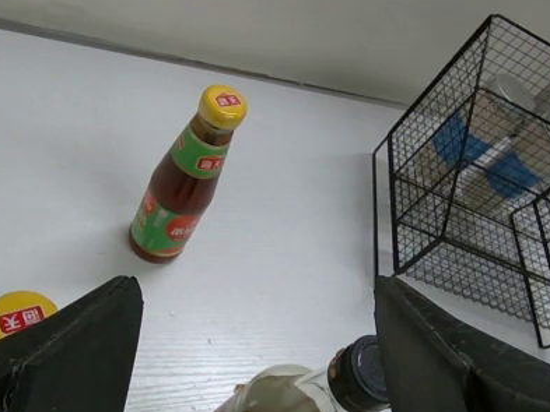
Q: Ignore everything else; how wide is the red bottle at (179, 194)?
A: about 0.045 meters
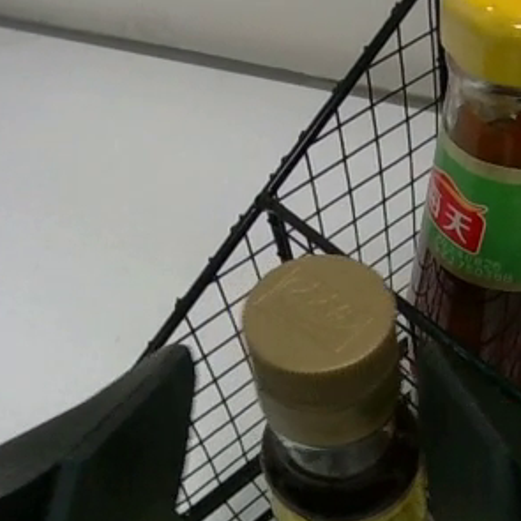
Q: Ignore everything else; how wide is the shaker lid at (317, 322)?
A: about 0.025 meters
